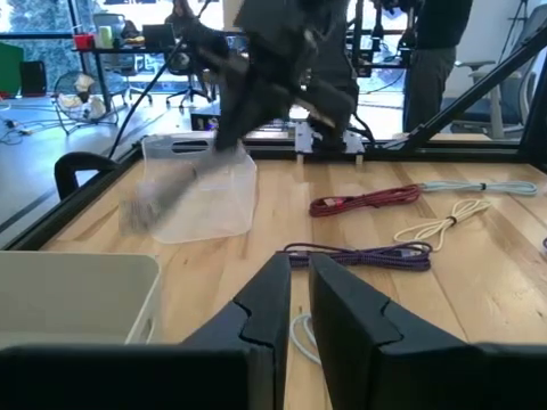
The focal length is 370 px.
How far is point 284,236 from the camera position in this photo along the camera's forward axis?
46.1 centimetres

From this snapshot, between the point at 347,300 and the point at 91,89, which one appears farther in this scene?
the point at 91,89

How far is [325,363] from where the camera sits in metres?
0.09

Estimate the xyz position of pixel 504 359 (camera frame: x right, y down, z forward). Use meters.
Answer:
(0.022, 0.015, 0.035)

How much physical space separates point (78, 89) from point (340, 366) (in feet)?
14.52

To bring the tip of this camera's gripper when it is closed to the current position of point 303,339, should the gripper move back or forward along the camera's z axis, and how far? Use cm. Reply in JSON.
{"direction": "forward", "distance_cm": 20.1}

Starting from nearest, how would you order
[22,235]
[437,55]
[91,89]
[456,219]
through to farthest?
[22,235] < [456,219] < [437,55] < [91,89]

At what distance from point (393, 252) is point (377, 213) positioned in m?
0.11

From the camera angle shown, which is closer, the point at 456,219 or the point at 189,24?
the point at 189,24

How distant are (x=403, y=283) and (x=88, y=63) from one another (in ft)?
14.11

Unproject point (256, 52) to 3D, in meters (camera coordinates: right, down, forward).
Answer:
(-0.015, -0.139, 0.338)

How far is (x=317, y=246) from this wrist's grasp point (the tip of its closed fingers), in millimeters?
330

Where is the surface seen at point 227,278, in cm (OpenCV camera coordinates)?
(-4.9, 7.7, 38.6)

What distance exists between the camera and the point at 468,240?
448 mm

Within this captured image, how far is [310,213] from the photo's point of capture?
0.51 m

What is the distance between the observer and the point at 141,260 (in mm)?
278

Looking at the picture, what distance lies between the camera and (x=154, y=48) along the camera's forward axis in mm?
3494

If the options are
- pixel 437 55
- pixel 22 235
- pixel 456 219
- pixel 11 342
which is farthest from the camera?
pixel 437 55

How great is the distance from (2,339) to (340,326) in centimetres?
35.1

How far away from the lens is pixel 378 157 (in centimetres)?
69.4

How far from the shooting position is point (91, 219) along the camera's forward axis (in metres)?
0.50

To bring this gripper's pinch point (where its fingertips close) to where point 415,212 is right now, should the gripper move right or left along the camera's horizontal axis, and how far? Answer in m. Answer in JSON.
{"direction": "right", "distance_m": 0.187}

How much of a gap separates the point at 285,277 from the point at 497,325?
0.32 m

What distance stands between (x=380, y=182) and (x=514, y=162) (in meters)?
0.28

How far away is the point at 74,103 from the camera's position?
3.87 meters

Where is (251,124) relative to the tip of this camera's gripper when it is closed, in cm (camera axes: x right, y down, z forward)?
(-3.0, -9.8, 25.2)

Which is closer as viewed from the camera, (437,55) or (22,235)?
(22,235)
